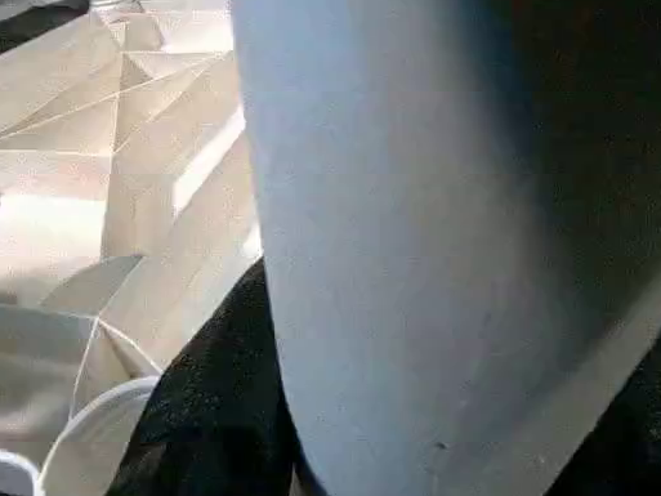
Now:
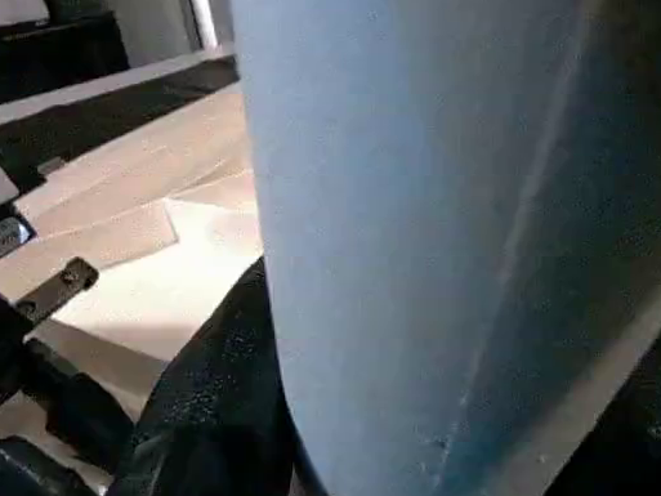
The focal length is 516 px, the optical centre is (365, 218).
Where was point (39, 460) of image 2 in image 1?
out of view
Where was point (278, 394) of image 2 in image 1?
on the gripper
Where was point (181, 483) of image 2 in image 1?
on the gripper
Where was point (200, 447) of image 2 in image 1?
on the gripper
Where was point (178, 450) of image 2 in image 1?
on the gripper
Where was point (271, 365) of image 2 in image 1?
on the gripper
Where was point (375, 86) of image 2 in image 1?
out of view
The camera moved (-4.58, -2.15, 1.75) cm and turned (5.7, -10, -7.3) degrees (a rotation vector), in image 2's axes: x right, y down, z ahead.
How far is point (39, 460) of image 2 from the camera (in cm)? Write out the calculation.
Match in image 1: out of view, so can't triangulate
Depth ≈ 21.2 cm
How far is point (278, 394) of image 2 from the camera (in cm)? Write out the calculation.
Match in image 1: it moves with the camera, so can't triangulate
Depth ≈ 7.5 cm
